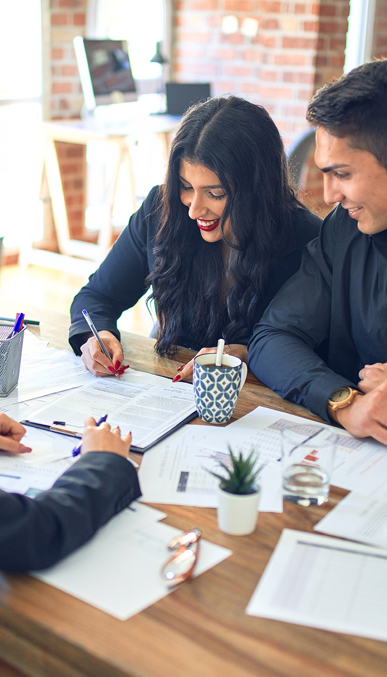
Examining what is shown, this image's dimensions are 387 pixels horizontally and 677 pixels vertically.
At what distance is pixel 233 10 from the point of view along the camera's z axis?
492 cm

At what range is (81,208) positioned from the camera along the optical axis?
4.88 meters

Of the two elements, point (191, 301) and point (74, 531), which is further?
point (191, 301)

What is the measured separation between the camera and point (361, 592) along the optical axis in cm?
76

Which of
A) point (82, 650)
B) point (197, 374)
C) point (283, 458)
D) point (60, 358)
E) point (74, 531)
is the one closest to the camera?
point (82, 650)

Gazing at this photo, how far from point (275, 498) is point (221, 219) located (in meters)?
0.84

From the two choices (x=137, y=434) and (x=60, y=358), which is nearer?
(x=137, y=434)

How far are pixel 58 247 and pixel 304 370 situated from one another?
12.6 feet

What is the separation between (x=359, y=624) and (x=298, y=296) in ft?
2.95

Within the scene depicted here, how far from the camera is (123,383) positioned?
4.47 feet

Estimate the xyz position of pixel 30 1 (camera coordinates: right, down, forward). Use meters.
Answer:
(-1.03, -2.12, 4.25)

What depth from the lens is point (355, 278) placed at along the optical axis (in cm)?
149

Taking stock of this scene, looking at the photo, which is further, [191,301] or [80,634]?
[191,301]

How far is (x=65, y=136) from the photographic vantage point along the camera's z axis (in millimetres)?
4254

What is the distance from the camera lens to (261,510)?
3.03ft

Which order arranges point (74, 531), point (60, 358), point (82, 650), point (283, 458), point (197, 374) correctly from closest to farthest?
point (82, 650) → point (74, 531) → point (283, 458) → point (197, 374) → point (60, 358)

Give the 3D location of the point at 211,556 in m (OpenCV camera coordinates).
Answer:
(0.02, 0.27, 0.82)

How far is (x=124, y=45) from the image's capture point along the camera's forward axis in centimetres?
451

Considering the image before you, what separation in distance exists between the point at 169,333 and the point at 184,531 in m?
0.81

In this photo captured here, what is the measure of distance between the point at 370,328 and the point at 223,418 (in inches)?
18.6

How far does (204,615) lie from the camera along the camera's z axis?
0.72 m

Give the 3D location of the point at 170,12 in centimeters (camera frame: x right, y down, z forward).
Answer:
(-18, -252, 520)

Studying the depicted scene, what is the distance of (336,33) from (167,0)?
1.37 metres
